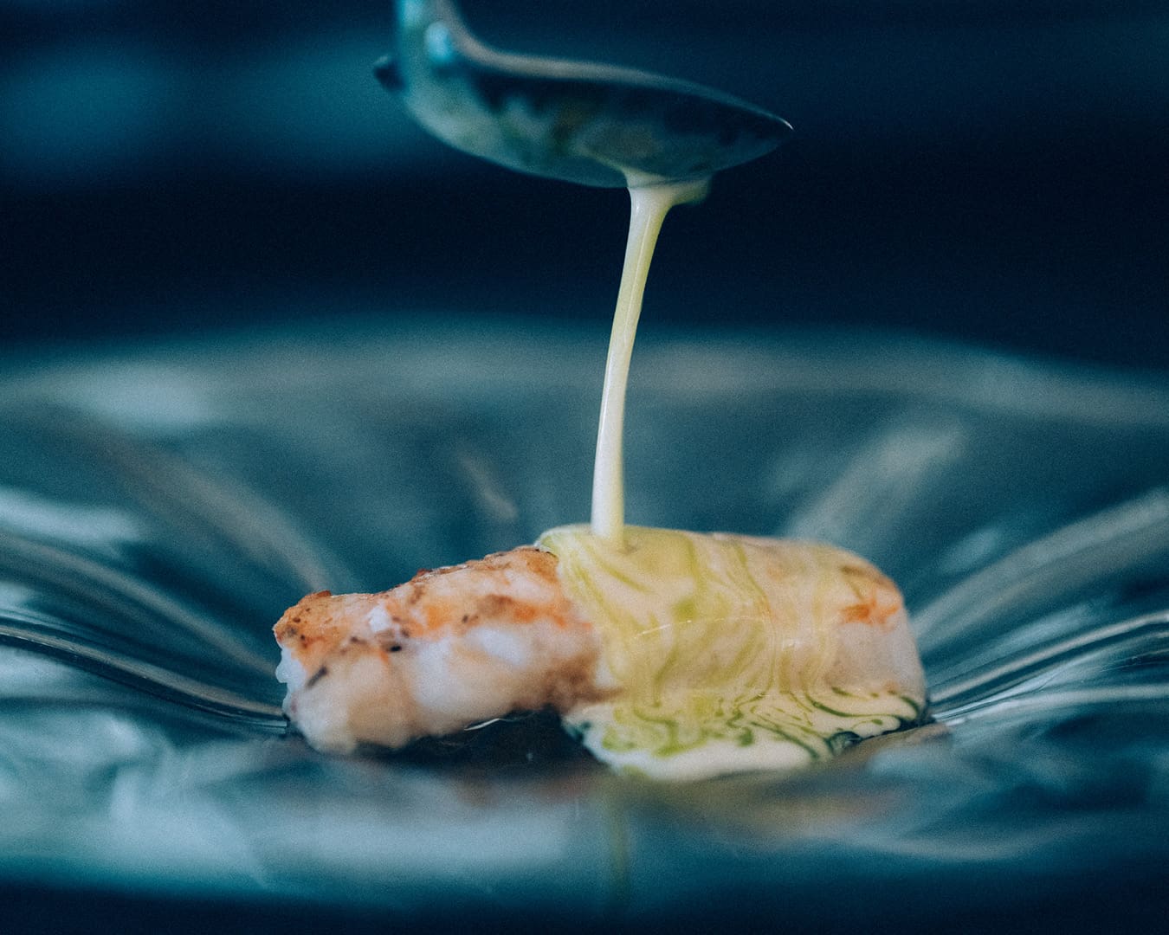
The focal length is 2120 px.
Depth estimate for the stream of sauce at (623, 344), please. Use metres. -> 0.272 metres, roughly.
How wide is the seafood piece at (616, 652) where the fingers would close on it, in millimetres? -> Best guess: 30 millimetres.
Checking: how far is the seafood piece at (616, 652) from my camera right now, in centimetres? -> About 26.3 centimetres from the camera.
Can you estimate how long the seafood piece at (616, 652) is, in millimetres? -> It's about 79 millimetres long.
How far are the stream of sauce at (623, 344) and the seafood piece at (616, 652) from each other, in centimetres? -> Approximately 4.0 centimetres.
